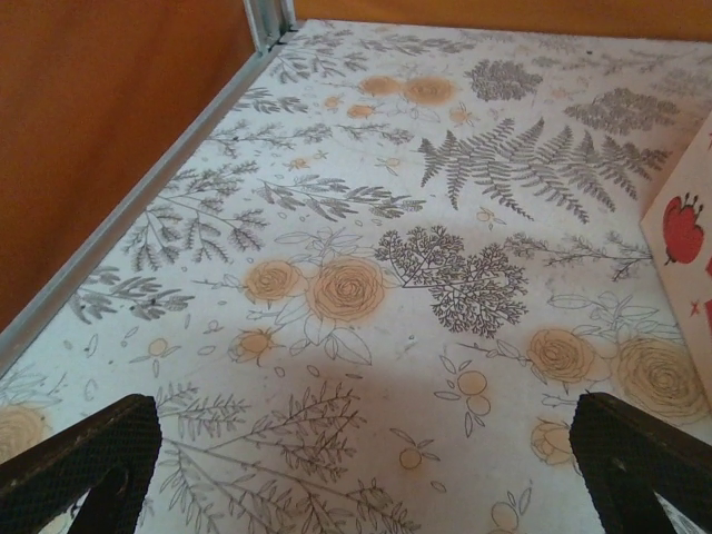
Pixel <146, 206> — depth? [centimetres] approximately 28.3 centimetres
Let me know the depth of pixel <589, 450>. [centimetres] approximately 8.9 centimetres
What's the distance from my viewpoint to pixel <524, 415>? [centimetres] approximately 17.9 centimetres
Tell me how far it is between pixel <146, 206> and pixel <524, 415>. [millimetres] approximately 254 millimetres
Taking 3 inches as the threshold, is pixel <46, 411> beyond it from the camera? yep
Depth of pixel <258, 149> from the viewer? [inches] approximately 12.1 inches
